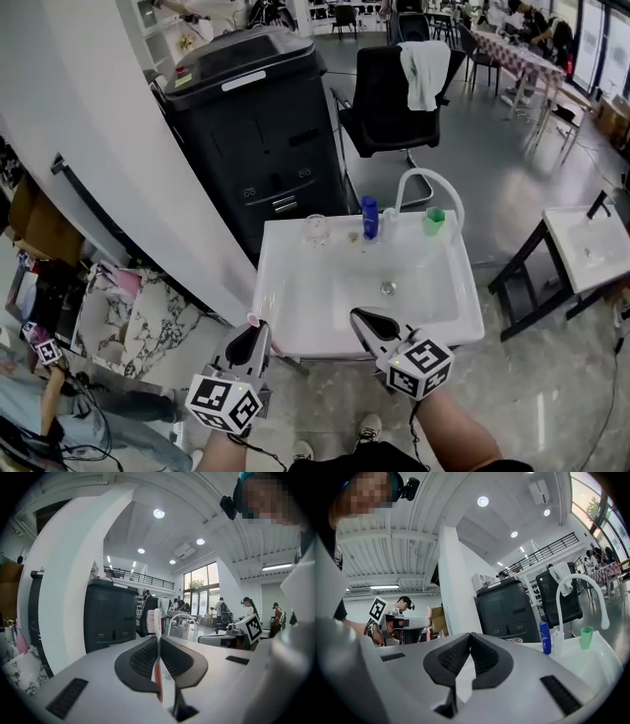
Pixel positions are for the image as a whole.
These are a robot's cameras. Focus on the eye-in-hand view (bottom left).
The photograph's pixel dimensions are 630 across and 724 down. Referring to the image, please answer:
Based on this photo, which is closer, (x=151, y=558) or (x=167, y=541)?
(x=167, y=541)

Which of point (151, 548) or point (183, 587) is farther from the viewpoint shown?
point (183, 587)

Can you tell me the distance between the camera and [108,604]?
57.7 centimetres

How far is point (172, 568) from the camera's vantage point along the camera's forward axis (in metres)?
7.01

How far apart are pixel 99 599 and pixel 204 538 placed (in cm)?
206.4

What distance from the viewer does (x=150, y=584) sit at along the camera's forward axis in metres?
6.11

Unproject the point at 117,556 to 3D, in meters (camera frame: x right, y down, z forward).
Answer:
(-3.330, -3.565, 5.257)

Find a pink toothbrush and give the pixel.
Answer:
[156,634]

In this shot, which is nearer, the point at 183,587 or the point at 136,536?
the point at 136,536

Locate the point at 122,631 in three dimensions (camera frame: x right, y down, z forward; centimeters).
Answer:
(-33.9, 32.1, 65.7)

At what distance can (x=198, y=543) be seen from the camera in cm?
383.8

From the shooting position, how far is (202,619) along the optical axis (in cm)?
411.3

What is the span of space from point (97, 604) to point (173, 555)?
250.22 inches

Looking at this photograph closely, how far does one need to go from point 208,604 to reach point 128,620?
212.09 inches

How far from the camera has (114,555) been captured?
5.14 metres

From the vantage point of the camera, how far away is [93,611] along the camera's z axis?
48.8 centimetres

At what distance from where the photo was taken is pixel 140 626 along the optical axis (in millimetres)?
1065

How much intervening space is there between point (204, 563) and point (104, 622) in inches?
255.24
